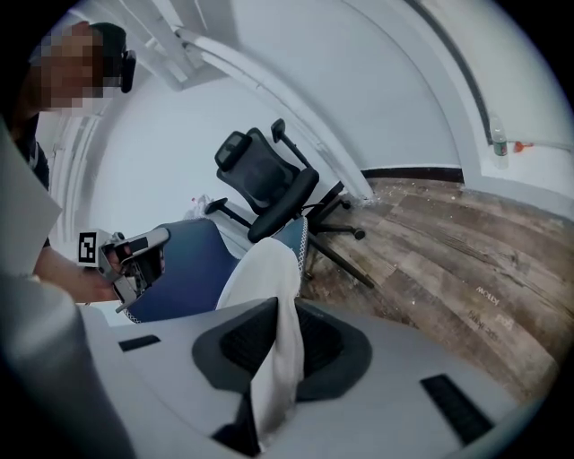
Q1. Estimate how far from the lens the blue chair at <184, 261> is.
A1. 42.1 centimetres

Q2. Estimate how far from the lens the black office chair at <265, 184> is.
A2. 101.0 centimetres

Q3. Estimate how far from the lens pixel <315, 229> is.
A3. 91.2 centimetres

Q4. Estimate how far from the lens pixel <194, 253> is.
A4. 45.4 centimetres

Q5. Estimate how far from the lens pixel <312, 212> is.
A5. 129.1 centimetres

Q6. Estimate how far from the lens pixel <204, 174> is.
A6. 105.5 centimetres

